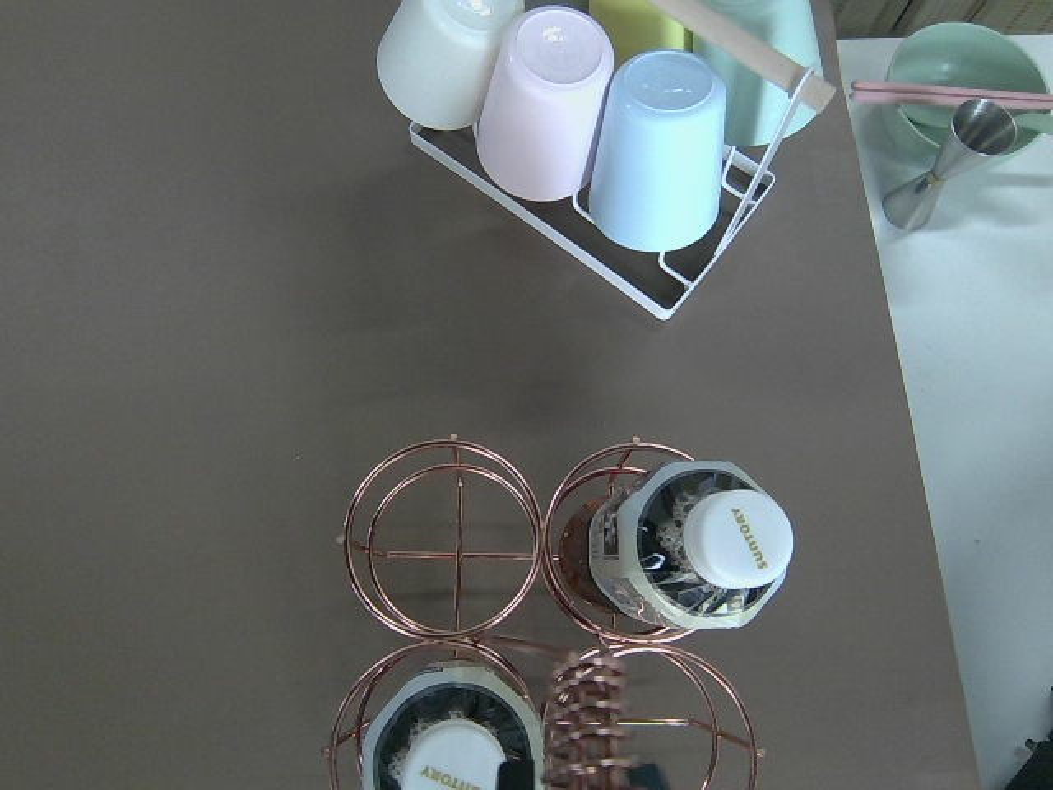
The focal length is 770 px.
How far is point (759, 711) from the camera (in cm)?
44.6
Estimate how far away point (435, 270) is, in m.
0.524
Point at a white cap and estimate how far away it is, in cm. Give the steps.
Position in the image: (736, 530)
Endpoints: (685, 539), (792, 539)
Size in pixels = 792 - 685 = 107 px
True size ≈ 3.8 cm
Depth = focal length × true size / size in pixels = 770 × 3.8 / 107 = 27.3 cm
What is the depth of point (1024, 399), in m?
0.609
